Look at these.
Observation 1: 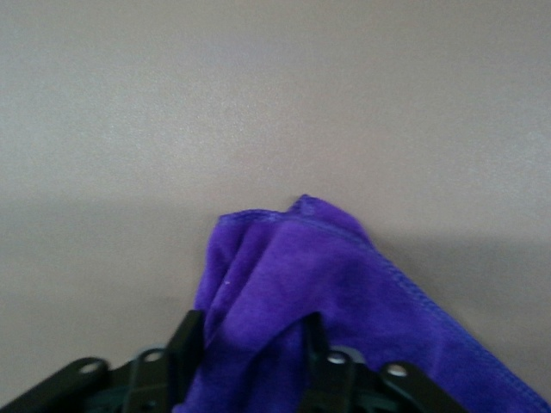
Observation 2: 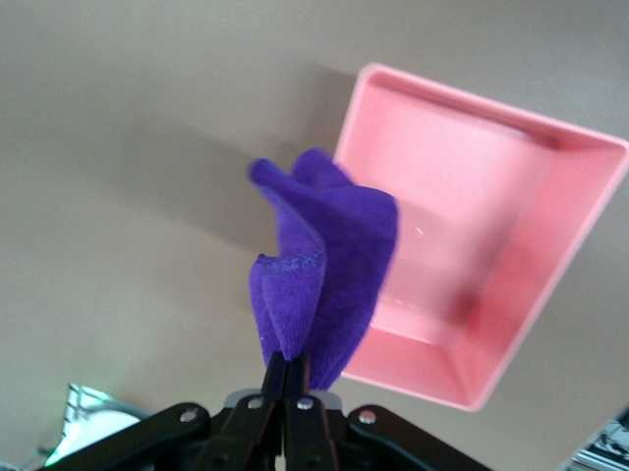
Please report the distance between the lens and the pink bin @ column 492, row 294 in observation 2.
approx. 47.4 cm
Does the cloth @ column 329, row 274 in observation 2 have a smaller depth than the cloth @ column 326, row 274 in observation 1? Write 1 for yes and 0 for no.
0
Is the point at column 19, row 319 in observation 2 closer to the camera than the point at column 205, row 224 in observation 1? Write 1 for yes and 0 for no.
0
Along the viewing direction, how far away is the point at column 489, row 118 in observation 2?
approx. 41.1 cm
